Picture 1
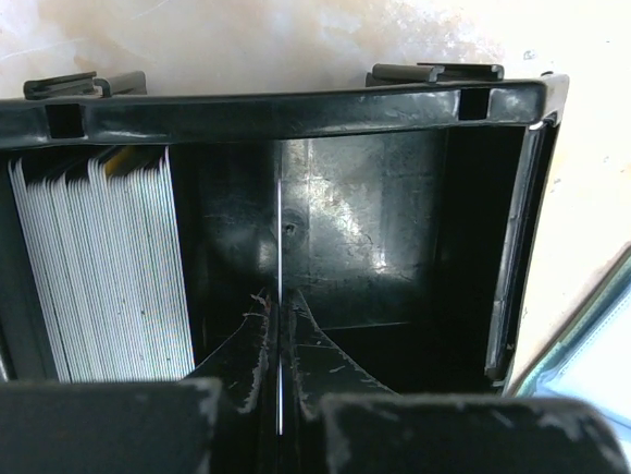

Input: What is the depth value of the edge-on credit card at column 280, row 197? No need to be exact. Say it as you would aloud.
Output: nineteen centimetres
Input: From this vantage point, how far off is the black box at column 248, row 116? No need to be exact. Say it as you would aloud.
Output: ten centimetres
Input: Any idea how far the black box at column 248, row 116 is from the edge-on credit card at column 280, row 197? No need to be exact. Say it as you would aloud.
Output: nine centimetres
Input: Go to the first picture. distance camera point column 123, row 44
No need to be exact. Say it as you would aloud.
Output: sixteen centimetres
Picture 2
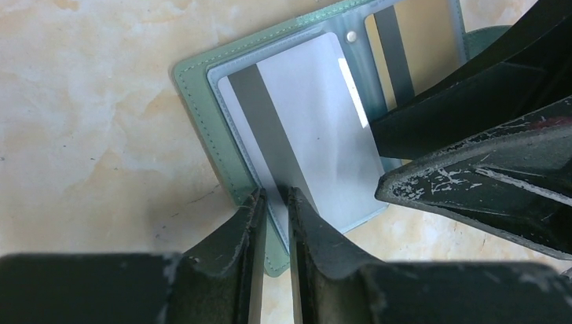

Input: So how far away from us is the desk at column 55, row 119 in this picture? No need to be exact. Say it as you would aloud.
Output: eleven centimetres
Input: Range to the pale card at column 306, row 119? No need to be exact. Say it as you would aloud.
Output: fifteen centimetres
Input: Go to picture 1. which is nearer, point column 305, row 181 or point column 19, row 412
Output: point column 19, row 412
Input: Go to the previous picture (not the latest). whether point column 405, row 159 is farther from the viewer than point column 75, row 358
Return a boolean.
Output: true
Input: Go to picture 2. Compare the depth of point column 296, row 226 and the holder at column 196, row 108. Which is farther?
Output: the holder at column 196, row 108
